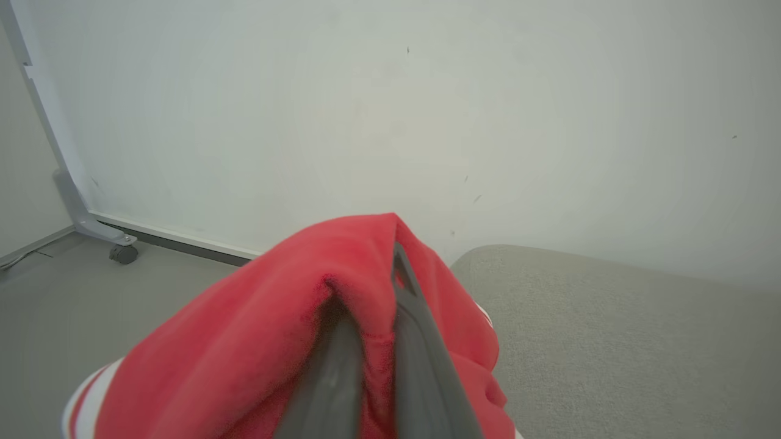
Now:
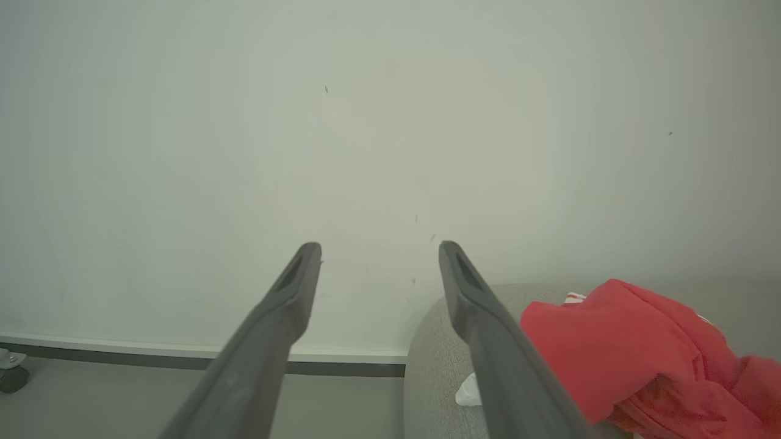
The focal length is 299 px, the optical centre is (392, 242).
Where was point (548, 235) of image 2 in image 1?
[585, 214]
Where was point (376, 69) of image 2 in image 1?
[455, 35]
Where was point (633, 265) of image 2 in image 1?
[662, 258]
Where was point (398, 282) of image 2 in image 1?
[438, 232]
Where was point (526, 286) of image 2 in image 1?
[549, 253]
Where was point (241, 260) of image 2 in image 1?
[311, 189]
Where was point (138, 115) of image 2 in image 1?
[247, 52]
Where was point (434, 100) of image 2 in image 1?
[503, 70]
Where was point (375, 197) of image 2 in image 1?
[433, 153]
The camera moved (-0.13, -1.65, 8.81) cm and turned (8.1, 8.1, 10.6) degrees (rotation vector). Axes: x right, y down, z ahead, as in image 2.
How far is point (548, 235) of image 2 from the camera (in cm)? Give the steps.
Same point in image 1: (585, 214)
Lens distortion: small
Corrected for the turn = (585, 214) rotated by (-8.1, -8.1, -10.6) degrees = (525, 228)
Disparity in x = 525 - 548 = -23 px
Pixels from centre = 525 - 392 = 133 px
Depth = (focal length * move right - pixels from centre * move ahead) / disparity = (299 * (-0.13) - 133 * 8.81) / (-23) = (-38.87 - 1171.73) / (-23) = -1210.6 / (-23) = 52.6 cm
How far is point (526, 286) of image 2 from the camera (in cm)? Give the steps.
Same point in image 1: (549, 253)
Lens distortion: small
Corrected for the turn = (549, 253) rotated by (-8.1, -8.1, -10.6) degrees = (503, 270)
Disparity in x = 503 - 526 = -23 px
Pixels from centre = 503 - 392 = 111 px
Depth = (focal length * move right - pixels from centre * move ahead) / disparity = (299 * (-0.13) - 111 * 8.81) / (-23) = (-38.87 - 977.91) / (-23) = -1016.78 / (-23) = 44.2 cm
